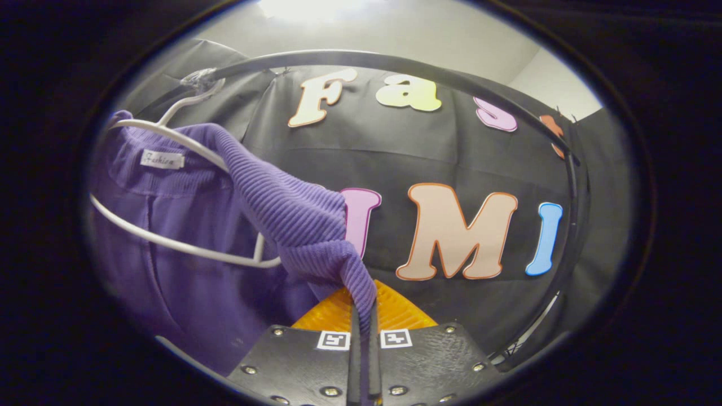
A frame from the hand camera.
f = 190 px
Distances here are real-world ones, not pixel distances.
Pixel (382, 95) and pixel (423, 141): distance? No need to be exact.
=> ~11 inches
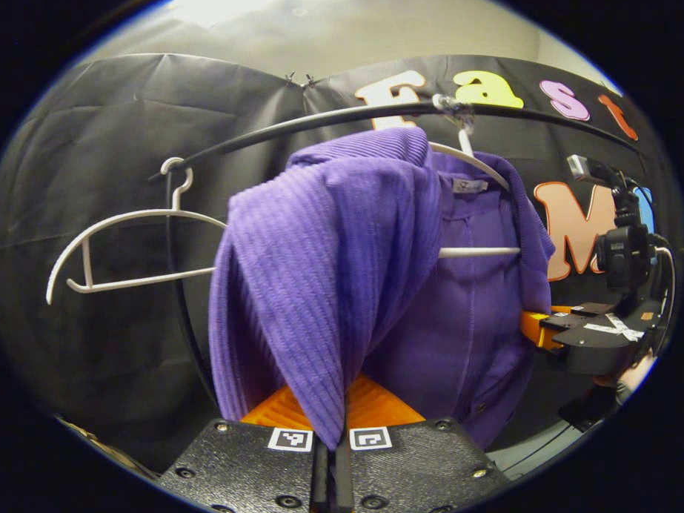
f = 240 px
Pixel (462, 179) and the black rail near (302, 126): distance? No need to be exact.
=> ~7 inches
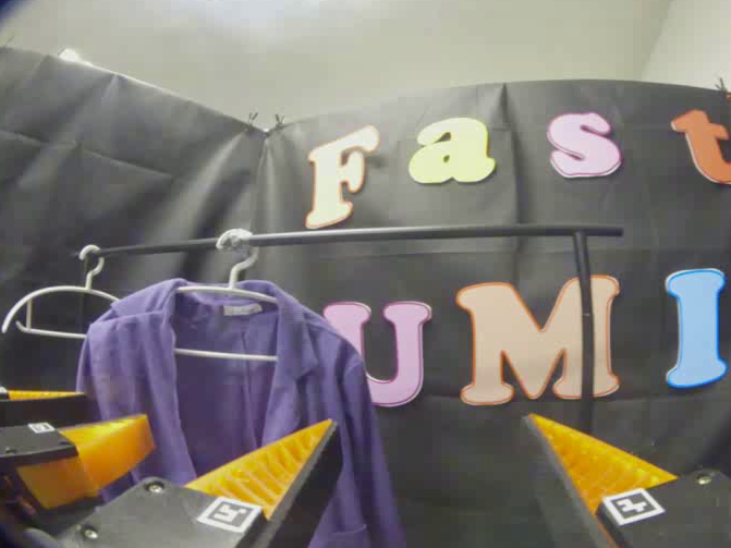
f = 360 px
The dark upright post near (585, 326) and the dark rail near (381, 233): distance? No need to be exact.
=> ~11 inches
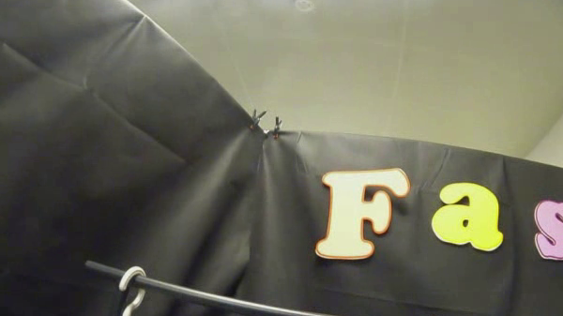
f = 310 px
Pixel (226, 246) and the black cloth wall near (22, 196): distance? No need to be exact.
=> ~23 inches
